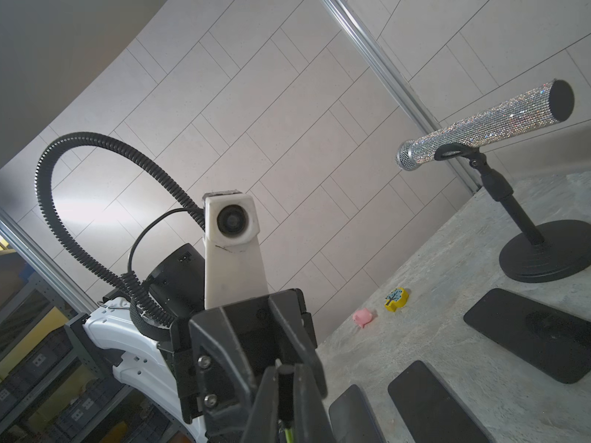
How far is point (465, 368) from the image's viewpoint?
34.4 centimetres

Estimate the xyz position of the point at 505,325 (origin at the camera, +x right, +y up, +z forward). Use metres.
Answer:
(0.284, -0.132, 0.342)

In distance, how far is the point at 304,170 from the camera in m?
0.73

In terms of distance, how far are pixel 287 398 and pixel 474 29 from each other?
64.0cm

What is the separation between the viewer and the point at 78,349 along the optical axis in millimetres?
360

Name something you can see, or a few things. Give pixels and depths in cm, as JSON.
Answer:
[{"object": "black round-based stand", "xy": [552, 252], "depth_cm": 36.6}, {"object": "glittery microphone", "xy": [479, 126], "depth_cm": 32.2}]

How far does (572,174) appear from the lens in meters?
0.50

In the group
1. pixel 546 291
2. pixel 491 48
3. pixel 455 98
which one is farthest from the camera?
pixel 455 98

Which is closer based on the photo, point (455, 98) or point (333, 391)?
point (333, 391)

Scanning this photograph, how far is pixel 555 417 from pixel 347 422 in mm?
268

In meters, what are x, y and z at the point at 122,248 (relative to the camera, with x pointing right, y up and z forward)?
(-0.506, -0.075, 0.702)

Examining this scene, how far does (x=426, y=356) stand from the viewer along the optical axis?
0.40 metres

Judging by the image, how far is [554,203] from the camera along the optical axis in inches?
17.82

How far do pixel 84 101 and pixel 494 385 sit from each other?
1047 millimetres

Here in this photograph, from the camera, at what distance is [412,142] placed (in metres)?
0.43

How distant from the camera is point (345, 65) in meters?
0.72

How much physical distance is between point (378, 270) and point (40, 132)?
1.00m

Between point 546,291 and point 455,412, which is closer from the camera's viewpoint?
point 455,412
